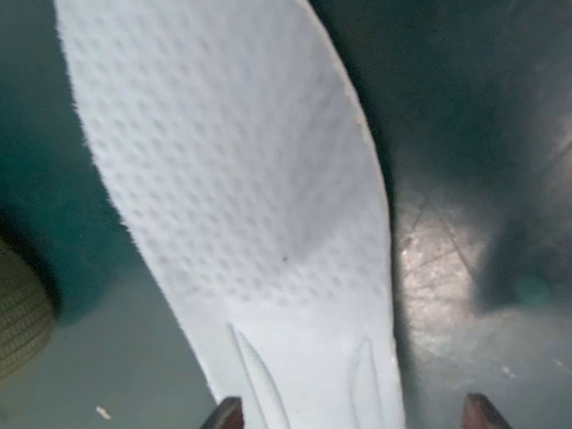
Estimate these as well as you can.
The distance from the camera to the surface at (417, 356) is 4.9 in.
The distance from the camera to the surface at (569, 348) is 4.0 in.
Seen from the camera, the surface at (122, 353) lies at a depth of 7.3 in.
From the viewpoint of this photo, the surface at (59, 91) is 5.3 in away.
